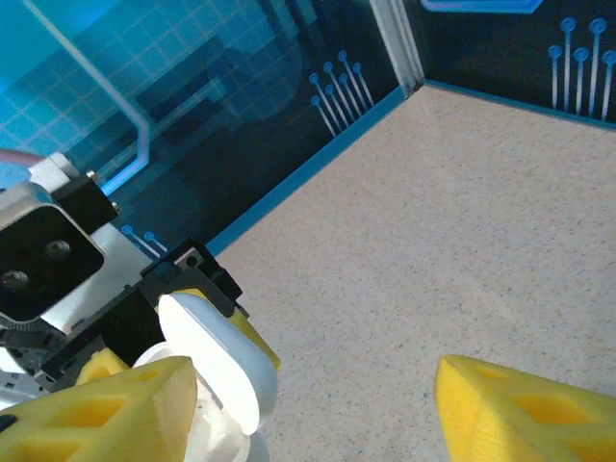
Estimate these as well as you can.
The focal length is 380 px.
1. What's the camera's distance to the lid at (222, 357)?
1: 227 millimeters
2: 107 millimeters
2
2. distance from the surface at (418, 236) to the lid at (222, 357)?
1: 282 millimeters
2: 473 millimeters
2
3. Less than 1000 millimeters between the lens and the surface at (258, 80)?
1: Yes
2: No
1
4. Kindly provide the distance between the surface at (365, 14) and the surface at (258, 80).
1: 537 millimeters
2: 2497 millimeters
3: 1158 millimeters
4: 249 millimeters
4
5. Need depth of the surface at (438, 320) from the camera.
1: 451 millimeters
2: 677 millimeters
1
6. What distance is the surface at (49, 87) from the camera at?
1: 2610 millimeters
2: 1206 millimeters
3: 5647 millimeters
4: 558 millimeters
4
7. What's the extra depth of the surface at (365, 14) beyond the surface at (418, 236)?
1: 182 millimeters
2: 264 millimeters
1
8. How far into the scene is the surface at (114, 242), counting from the camera?
1: 85 millimeters
2: 184 millimeters
3: 39 millimeters
2
